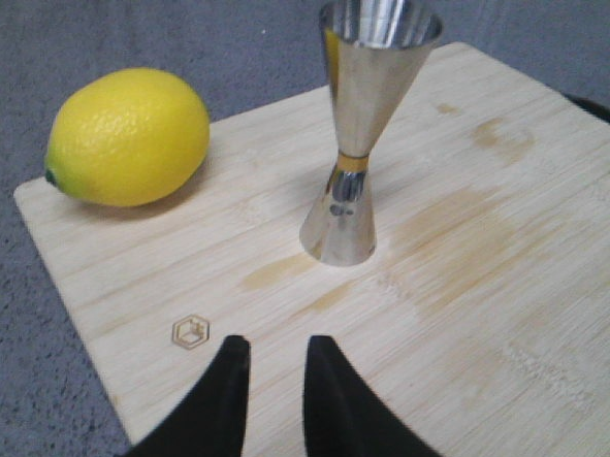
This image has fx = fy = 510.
(1) If the lemon @ x=129, y=138 and the jigger @ x=370, y=76 were packed in a box in reverse order from how the photo shows them, which side would the jigger @ x=370, y=76 be on, right or left?
Solution: Left
(2) Reading the picture like a line of English text, which of the lemon @ x=129, y=138 or the jigger @ x=370, y=76 would you reach first?
Solution: The lemon
